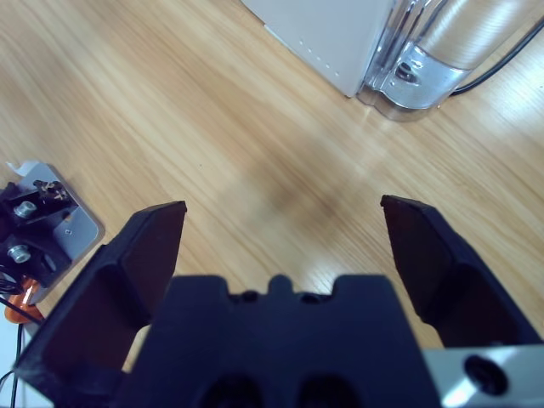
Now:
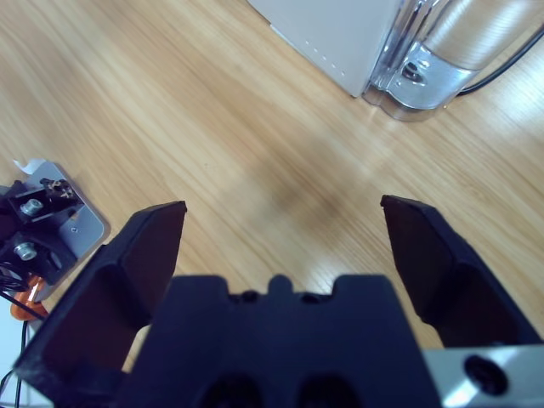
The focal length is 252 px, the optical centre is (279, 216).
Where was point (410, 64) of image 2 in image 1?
[403, 64]
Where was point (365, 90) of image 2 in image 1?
[359, 90]
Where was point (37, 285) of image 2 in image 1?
[32, 287]
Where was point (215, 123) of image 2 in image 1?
[210, 124]
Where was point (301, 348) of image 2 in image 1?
on the gripper
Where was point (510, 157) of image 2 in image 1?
[503, 156]
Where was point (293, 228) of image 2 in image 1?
[289, 228]
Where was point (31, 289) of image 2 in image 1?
[25, 292]
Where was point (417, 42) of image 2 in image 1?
[410, 43]
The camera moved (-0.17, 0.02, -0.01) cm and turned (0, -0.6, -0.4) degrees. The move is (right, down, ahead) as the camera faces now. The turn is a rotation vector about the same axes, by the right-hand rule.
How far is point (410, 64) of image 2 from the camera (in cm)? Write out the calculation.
In image 1: (403, 64)
Lens distortion: small
Without the rotation = (403, 64) rotated by (0, 0.6, 0.4) degrees = (407, 64)
Parallax in x = 407 - 410 = -3 px, too small to triangulate
Depth ≈ 18.7 cm
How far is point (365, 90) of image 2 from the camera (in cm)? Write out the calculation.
In image 1: (359, 90)
Lens distortion: small
Without the rotation = (359, 90) rotated by (0, 0.6, 0.4) degrees = (363, 90)
Parallax in x = 363 - 365 = -2 px, too small to triangulate
Depth ≈ 24.3 cm
